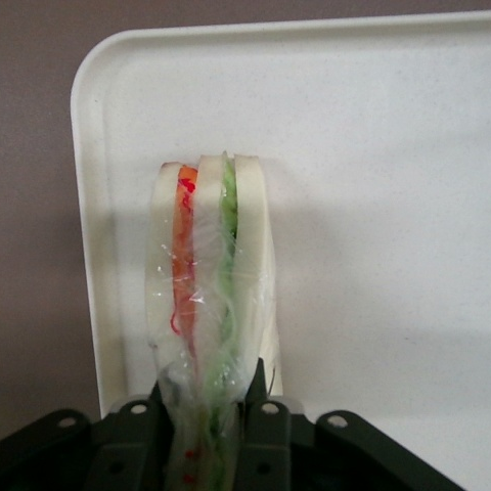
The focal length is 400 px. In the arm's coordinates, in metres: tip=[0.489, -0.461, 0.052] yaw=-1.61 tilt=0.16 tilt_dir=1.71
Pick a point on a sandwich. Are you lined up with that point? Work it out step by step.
Sandwich: pixel (206, 297)
Spot straight below the gripper: (215, 377)
Gap right in the picture ≈ 0.002 m
Gap up in the picture ≈ 0.042 m
Picture right, in the arm's axes = (cos(yaw), sin(yaw)) = (cos(-1.61), sin(-1.61)) = (-0.039, -0.999)
Picture up, in the arm's axes = (-sin(yaw), cos(yaw)) = (0.999, -0.039)
Move = gap right · picture right + gap up · picture up = 0.002 · (-0.039, -0.999) + 0.042 · (0.999, -0.039) = (0.042, -0.004) m
Goal = tip + move = (0.489, -0.461) + (0.042, -0.004) = (0.531, -0.465) m
Distance to move = √(0.042² + (-0.004)²) = 0.042 m
Lined up (within 0.02 m)? 0.042 ≥ 0.02, so no
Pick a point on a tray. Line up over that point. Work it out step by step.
Tray: pixel (427, 204)
Spot straight below the gripper: (215, 377)
Gap right in the picture ≈ 0.091 m
Gap up in the picture ≈ 0.069 m
Picture right, in the arm's axes = (cos(yaw), sin(yaw)) = (cos(-1.61), sin(-1.61)) = (-0.039, -0.999)
Picture up, in the arm's axes = (-sin(yaw), cos(yaw)) = (0.999, -0.039)
Move = gap right · picture right + gap up · picture up = 0.091 · (-0.039, -0.999) + 0.069 · (0.999, -0.039) = (0.065, -0.094) m
Goal = tip + move = (0.489, -0.461) + (0.065, -0.094) = (0.554, -0.555) m
Distance to move = √(0.065² + (-0.094)²) = 0.114 m
Lined up already (within 0.02 m)? 0.114 ≥ 0.02, so no
